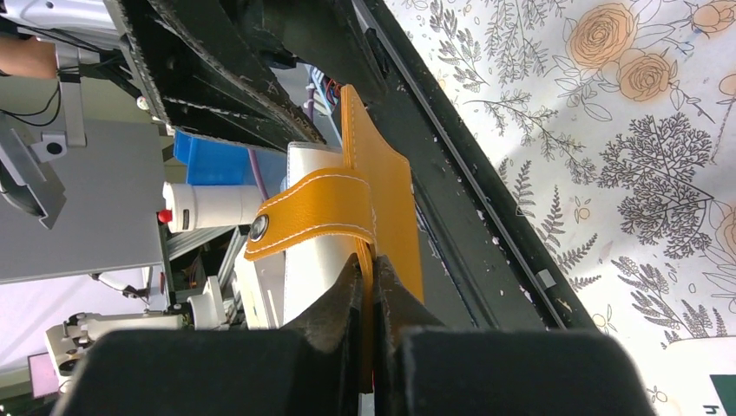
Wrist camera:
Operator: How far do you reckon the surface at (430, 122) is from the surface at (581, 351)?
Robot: Estimated: 35.4 centimetres.
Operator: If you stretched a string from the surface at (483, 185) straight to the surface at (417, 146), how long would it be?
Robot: It's about 8.8 centimetres.
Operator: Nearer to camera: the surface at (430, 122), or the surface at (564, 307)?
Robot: The surface at (564, 307) is closest.
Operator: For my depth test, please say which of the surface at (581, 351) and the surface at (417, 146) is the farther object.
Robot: The surface at (417, 146) is further.
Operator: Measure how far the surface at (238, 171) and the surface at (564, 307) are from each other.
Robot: It comes to 67.9 centimetres.
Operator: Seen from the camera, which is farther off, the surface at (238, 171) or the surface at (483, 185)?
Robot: The surface at (238, 171) is more distant.
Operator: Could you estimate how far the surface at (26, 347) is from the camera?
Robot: That's 246.0 centimetres.
